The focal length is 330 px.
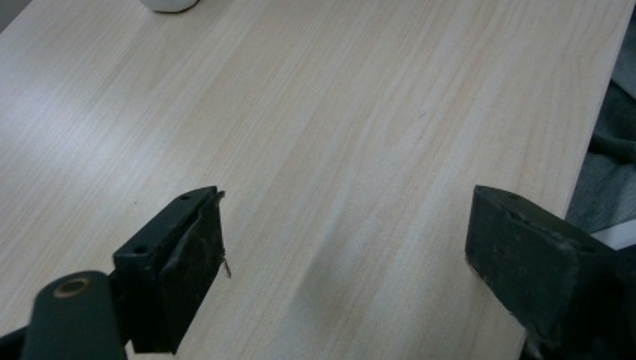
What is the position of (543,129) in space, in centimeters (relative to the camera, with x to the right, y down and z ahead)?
(8.4, -1.9, 12.1)

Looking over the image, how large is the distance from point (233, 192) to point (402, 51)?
0.108 meters

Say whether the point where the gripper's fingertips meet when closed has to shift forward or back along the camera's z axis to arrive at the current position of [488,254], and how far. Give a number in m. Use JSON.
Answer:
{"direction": "back", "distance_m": 0.028}

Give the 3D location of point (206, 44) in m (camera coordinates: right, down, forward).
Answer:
(-0.077, -0.094, 0.224)

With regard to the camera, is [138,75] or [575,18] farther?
[138,75]

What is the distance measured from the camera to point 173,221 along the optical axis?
78 mm

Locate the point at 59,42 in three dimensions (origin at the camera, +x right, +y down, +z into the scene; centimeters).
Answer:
(-25.5, -13.5, 31.8)

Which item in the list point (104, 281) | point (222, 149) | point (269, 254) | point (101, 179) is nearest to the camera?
point (104, 281)

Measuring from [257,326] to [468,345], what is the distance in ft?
0.248

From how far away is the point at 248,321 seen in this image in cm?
12.9

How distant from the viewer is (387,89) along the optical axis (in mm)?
154

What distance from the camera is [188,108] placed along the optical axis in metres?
0.199

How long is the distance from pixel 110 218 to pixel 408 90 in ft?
0.568

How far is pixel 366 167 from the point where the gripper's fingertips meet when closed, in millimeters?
31

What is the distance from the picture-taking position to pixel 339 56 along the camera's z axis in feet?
0.571

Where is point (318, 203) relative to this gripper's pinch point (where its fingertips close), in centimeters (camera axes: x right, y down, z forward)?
(-0.9, 0.2, 2.7)

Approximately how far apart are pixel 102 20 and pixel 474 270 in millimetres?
370

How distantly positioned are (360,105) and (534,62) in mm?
74

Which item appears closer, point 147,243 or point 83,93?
point 147,243

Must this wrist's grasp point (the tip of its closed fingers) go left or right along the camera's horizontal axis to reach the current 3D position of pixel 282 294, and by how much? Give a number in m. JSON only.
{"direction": "left", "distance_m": 0.024}

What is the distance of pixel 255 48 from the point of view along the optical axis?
0.662 feet

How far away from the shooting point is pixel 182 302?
0.238 feet

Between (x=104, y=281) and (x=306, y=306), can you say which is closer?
(x=104, y=281)

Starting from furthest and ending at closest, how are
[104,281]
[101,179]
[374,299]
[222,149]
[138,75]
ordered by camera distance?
[138,75]
[101,179]
[222,149]
[374,299]
[104,281]

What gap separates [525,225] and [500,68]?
0.093 meters

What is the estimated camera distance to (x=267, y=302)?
0.129 metres

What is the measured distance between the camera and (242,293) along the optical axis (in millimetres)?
135
